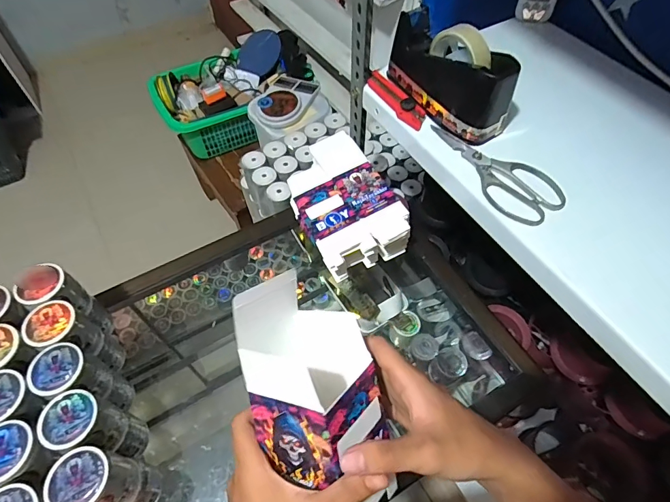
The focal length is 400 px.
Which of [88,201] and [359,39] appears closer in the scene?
[359,39]

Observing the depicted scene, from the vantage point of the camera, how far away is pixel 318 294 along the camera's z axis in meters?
1.175

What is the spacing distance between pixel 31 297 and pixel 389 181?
2.653 feet

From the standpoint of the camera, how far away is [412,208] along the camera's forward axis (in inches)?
35.53

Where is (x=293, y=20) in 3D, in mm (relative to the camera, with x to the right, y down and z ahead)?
(-150, -830, 1449)

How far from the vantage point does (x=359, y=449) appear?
10.80 inches

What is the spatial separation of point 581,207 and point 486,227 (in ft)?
1.190

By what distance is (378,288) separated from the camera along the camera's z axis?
0.854 m

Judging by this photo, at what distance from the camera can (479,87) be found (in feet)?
1.700

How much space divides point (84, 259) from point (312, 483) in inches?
97.11

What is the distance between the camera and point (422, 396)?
309 mm

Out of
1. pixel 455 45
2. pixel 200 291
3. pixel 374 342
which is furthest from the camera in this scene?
pixel 200 291

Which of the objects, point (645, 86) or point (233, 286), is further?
point (233, 286)

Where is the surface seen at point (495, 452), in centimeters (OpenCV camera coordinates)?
(11.7, 14.7, 29.4)

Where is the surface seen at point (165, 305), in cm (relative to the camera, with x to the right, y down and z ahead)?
(-49.0, 15.7, 116.8)

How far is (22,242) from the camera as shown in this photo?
213.3 cm

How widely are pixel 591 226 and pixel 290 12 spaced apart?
1226mm

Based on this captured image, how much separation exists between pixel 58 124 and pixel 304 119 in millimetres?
1619

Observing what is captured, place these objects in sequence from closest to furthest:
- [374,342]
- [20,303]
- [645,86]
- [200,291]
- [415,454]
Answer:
[415,454]
[374,342]
[20,303]
[645,86]
[200,291]

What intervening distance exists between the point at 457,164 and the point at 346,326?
0.318m

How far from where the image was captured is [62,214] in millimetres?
2203

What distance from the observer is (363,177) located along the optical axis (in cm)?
64.2

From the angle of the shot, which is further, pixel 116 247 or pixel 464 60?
pixel 116 247
